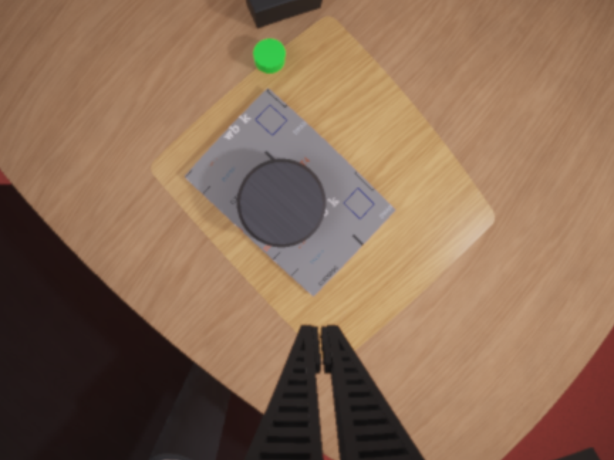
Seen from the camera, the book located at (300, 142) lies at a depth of 38.0 centimeters.
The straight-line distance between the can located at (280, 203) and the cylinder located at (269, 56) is 15.4 centimeters.
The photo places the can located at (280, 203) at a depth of 35.0 centimeters.
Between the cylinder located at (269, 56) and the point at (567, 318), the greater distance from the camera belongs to the point at (567, 318).
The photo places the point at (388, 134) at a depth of 39.5 centimeters.
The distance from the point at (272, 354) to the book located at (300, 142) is 23.6 centimeters.
